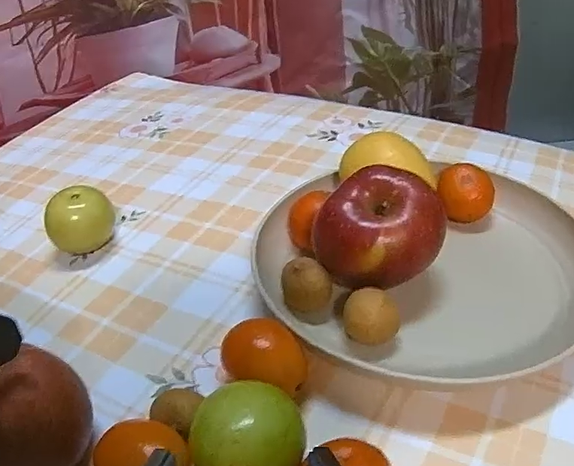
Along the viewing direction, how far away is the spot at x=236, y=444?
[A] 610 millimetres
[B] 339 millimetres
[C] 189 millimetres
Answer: [C]
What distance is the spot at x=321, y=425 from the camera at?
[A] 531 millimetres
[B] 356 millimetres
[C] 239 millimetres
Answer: [C]
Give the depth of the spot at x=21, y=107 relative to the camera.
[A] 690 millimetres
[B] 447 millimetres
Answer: [A]
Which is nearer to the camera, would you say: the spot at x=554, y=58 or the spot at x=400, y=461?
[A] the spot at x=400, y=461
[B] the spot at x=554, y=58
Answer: [A]
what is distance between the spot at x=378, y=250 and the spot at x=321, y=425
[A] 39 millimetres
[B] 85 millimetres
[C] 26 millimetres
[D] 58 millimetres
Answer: [B]
